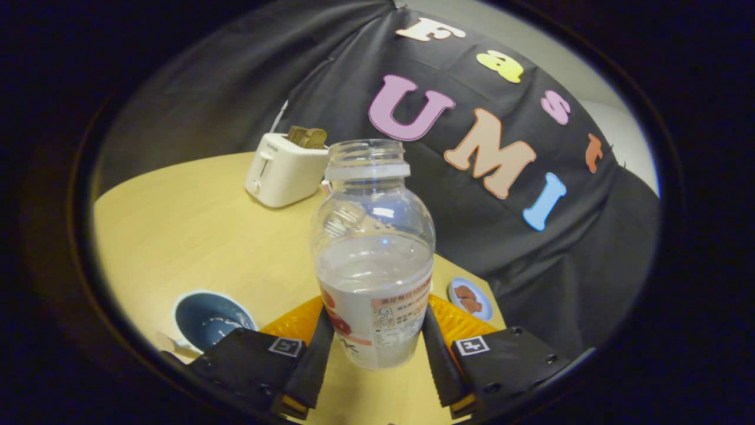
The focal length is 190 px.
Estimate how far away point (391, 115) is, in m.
0.656
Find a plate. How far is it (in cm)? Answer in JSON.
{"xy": [483, 314], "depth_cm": 43.5}
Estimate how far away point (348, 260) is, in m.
0.084
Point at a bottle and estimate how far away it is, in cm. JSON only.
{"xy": [373, 229], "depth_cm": 8.5}
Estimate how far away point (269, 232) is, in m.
0.333
